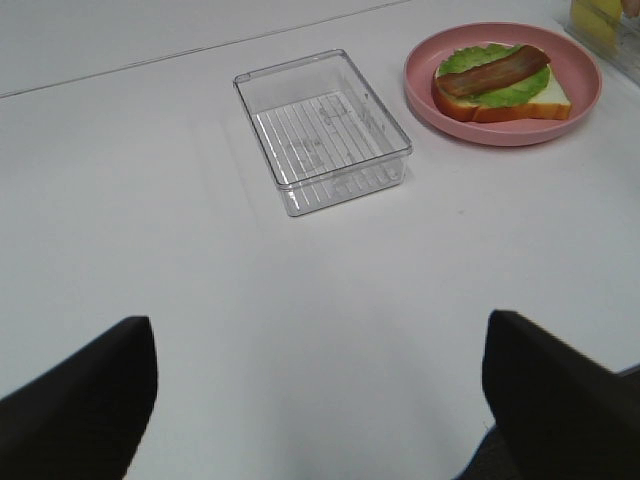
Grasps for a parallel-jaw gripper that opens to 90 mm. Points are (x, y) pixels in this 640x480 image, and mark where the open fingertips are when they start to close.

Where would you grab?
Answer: [[353, 123], [391, 109]]

